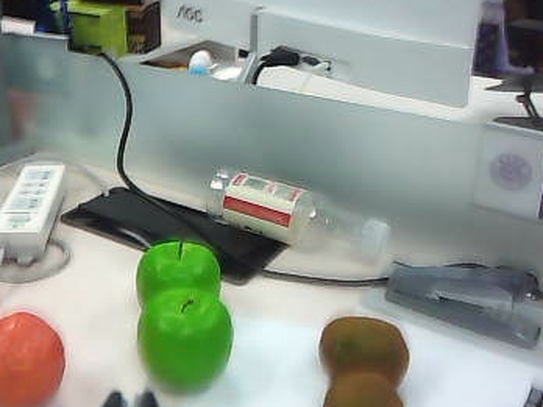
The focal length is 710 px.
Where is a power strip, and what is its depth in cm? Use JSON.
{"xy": [22, 225], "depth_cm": 76.5}
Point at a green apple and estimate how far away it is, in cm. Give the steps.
Pixel: (184, 323)
Opposite edges: (184, 289), (184, 389)
Size in the image = 389 - 289 = 100 px
Physical size ~ 7.7 cm
Distance from the camera = focal length * physical size / size in the image = 710 * 7.7 / 100 = 54.7 cm
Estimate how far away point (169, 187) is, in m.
0.94
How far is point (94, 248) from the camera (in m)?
0.80
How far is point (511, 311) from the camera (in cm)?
64.4
